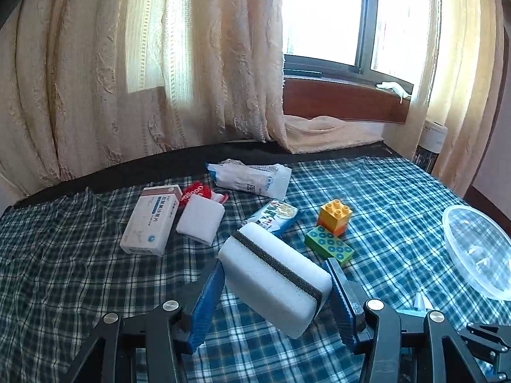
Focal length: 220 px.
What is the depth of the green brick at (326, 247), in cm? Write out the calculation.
Physical size: about 3.3 cm
Endpoints: (320, 256), (336, 236)
Apparent size = sqrt((336 - 320)^2 + (256 - 236)^2) = 26 px
Depth = focal length * physical size / apparent size = 220 * 3.3 / 26 = 27.9 cm
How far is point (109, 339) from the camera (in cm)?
4.8
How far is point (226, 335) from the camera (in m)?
0.177
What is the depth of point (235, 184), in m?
0.345
